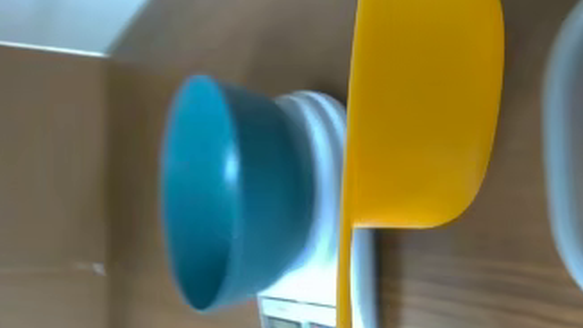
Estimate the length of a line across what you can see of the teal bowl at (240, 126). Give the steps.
True span ≈ 14.1 cm
Edges: (236, 88), (236, 303)
Span in the image = 303 − 88 = 215 px
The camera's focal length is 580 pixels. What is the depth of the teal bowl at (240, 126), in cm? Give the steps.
Distance = focal length × true span ÷ span in the image = 580 × 14.1 ÷ 215 = 38.0 cm
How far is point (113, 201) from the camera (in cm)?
109.3
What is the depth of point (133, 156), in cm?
96.9
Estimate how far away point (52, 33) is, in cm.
102.3
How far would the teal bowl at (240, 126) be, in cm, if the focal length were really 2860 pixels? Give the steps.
Distance = focal length × true span ÷ span in the image = 2860 × 14.1 ÷ 215 = 187.6 cm
